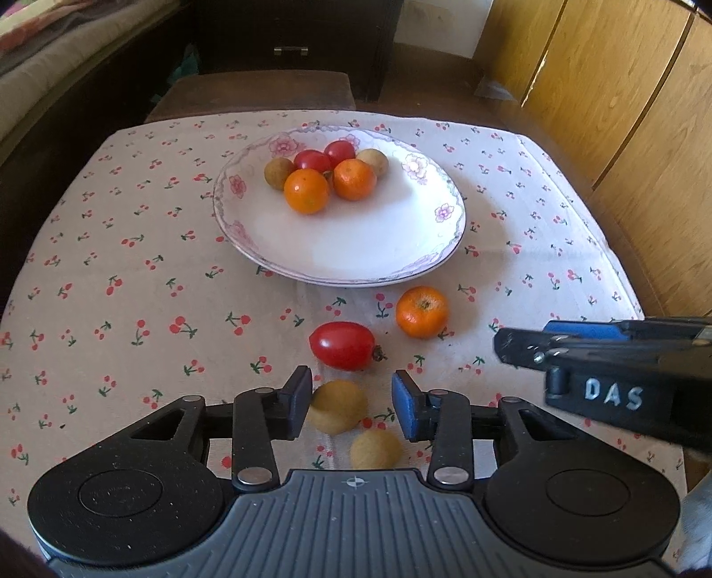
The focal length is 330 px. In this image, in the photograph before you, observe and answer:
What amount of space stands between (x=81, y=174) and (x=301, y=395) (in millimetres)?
351

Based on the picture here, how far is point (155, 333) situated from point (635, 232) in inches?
33.96

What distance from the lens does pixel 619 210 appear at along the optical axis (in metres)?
0.583

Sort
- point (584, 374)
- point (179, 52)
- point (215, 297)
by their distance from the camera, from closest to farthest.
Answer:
point (584, 374) → point (215, 297) → point (179, 52)

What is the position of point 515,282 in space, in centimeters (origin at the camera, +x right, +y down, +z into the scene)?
(13.1, -1.5, 25.1)

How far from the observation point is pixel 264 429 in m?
0.082

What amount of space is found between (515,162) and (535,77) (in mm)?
767

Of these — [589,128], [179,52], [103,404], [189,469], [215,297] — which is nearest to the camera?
[189,469]

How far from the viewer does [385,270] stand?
0.222 metres

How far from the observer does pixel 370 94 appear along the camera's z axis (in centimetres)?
87.2

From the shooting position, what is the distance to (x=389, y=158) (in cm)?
28.7

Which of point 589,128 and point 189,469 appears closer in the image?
point 189,469

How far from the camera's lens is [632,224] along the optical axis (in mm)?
551

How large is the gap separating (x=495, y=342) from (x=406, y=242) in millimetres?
109

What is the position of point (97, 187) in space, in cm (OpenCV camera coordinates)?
(-25.6, -11.3, 24.4)

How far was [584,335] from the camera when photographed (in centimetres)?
15.1

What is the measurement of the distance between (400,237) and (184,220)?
172 mm

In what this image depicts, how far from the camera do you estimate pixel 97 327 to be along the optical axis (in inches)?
6.91

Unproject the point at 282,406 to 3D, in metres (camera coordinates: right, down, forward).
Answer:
(-0.025, 0.036, 0.108)

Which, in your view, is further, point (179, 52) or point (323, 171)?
point (179, 52)

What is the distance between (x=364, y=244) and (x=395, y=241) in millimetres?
24

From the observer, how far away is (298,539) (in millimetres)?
43
